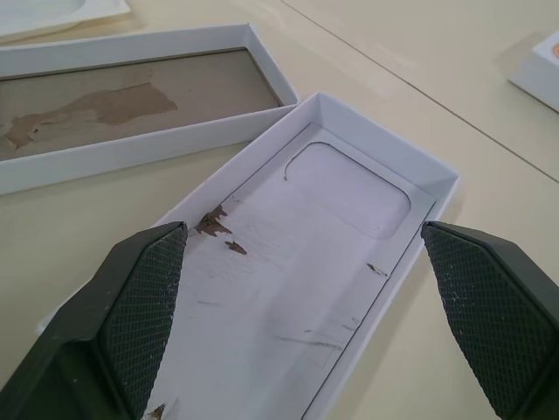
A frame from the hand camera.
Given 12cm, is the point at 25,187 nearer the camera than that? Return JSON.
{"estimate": false}

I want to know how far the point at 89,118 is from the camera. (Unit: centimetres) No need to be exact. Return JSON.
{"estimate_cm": 21}

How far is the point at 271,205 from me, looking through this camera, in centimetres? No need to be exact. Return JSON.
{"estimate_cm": 19}

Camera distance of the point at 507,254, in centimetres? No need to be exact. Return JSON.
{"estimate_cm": 7}

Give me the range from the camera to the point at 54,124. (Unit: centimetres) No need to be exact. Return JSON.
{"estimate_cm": 20}

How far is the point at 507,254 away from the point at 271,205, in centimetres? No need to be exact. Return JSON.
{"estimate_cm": 13}

